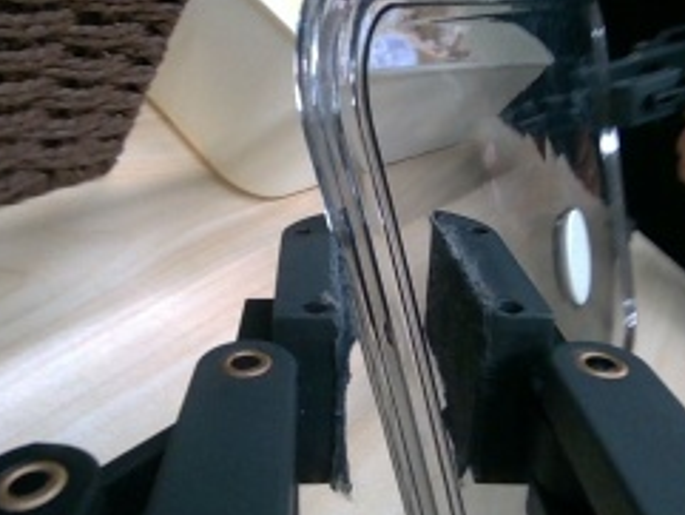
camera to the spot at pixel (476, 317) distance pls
It's roughly 8.1 cm from the lens.

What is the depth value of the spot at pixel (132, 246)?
That's 21.4 cm.

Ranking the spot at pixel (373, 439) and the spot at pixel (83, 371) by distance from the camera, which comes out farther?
Probably the spot at pixel (373, 439).

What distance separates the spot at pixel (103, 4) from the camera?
About 16.3 cm from the camera.

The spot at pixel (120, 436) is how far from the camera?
16.8 cm from the camera.

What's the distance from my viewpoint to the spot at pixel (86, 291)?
Its depth is about 19.2 cm.

